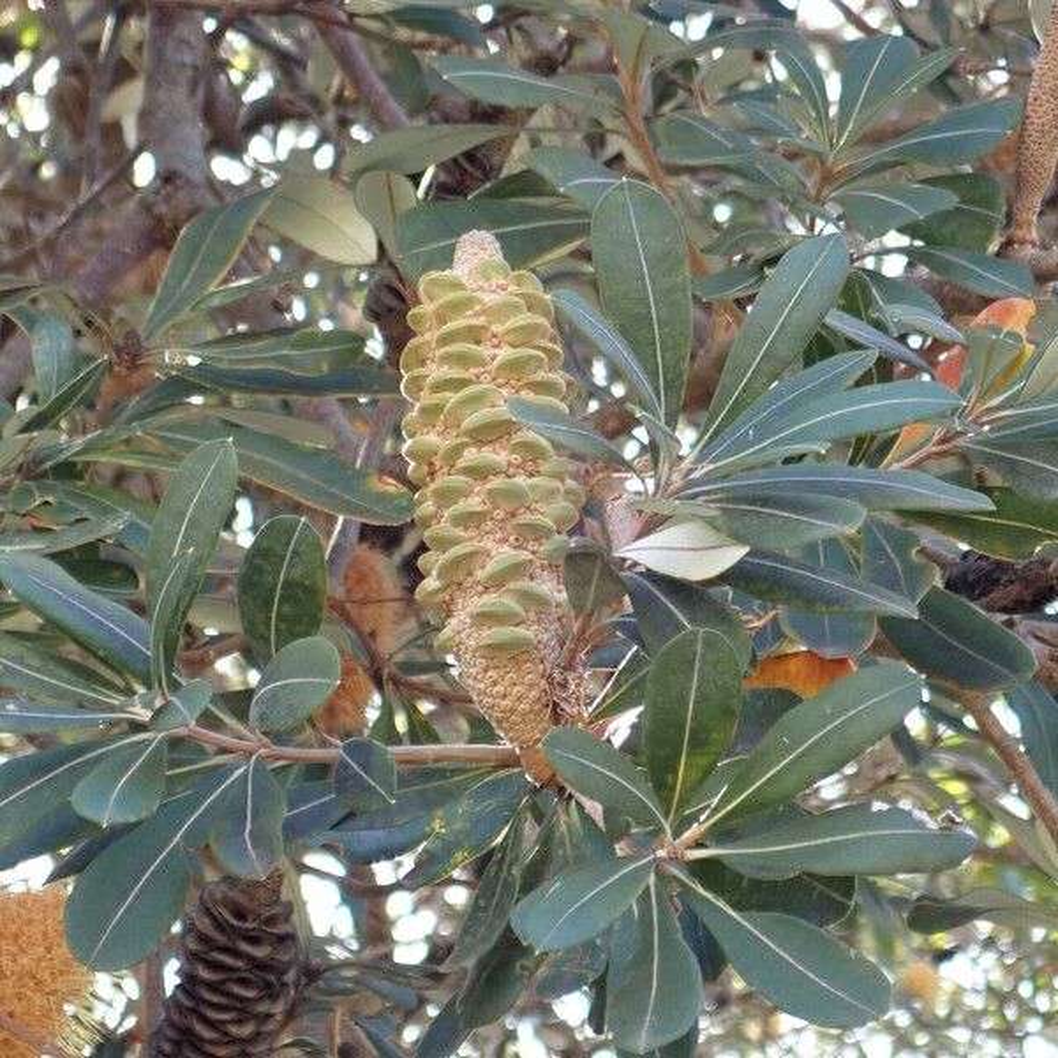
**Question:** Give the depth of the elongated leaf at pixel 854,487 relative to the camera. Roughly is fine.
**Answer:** 32 inches

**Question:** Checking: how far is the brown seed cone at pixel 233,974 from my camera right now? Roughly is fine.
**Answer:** 41 inches

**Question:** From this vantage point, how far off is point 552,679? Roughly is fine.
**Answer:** 33 inches

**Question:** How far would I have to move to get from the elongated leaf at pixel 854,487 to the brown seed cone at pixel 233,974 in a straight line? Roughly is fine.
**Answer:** 14 inches

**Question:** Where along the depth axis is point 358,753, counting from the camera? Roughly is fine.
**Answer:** 33 inches

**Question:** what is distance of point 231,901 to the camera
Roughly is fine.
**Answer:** 41 inches

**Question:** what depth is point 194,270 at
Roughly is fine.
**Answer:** 45 inches

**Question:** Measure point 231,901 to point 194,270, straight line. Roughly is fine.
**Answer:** 10 inches

